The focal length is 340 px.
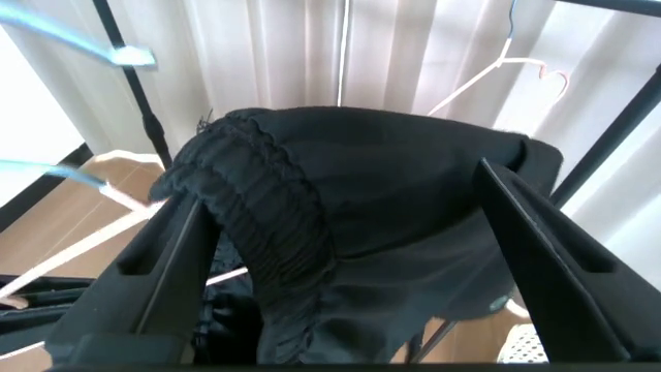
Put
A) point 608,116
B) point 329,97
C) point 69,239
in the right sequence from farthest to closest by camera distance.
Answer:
1. point 69,239
2. point 329,97
3. point 608,116

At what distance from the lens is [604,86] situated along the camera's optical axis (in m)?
0.638

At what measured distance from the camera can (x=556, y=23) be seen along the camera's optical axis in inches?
23.43

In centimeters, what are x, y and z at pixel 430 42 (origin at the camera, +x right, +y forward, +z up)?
(21.5, 70.3, 30.7)

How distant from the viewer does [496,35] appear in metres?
0.645

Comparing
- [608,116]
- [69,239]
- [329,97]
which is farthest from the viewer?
[69,239]

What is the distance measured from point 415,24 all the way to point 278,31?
319 mm

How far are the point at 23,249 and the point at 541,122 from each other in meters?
1.806

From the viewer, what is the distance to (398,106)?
0.847 metres

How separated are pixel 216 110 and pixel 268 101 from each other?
0.644 feet

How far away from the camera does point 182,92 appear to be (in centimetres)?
103.1

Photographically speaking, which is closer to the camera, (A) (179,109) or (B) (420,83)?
(B) (420,83)

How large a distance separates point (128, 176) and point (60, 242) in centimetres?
37.7

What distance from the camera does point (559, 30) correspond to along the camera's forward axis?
0.601 m

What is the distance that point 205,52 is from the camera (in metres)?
0.895

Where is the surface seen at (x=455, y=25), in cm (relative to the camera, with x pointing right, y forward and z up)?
(25.4, 65.9, 32.4)

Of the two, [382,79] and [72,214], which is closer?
[382,79]

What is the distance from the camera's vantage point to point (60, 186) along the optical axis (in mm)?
1474

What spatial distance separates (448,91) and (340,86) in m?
0.266

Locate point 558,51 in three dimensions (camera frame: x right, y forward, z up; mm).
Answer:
(436, 625, 259)

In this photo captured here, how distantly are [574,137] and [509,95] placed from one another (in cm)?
18.0

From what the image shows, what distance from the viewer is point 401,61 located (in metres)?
0.755
